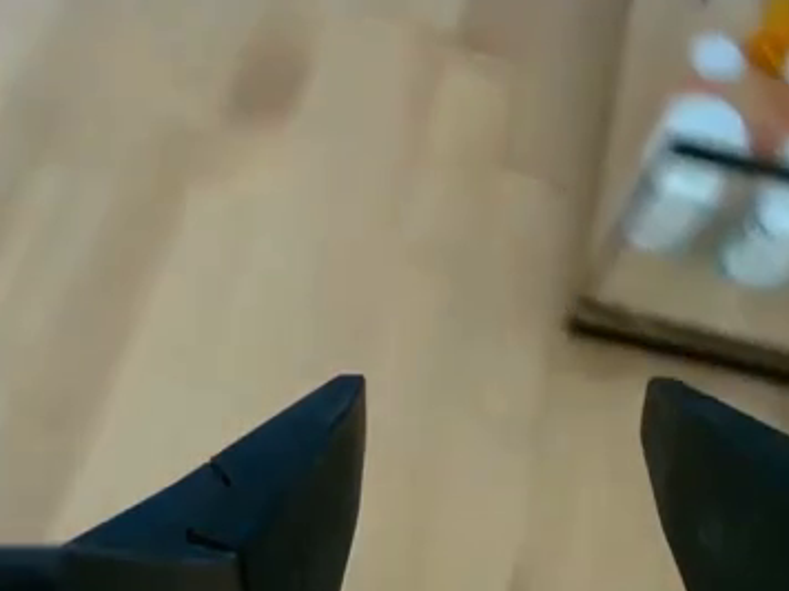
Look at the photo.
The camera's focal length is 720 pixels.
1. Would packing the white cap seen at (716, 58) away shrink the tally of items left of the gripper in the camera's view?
No.
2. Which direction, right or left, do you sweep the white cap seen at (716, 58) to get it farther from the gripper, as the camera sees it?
Right.
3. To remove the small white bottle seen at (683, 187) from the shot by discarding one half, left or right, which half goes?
Right.
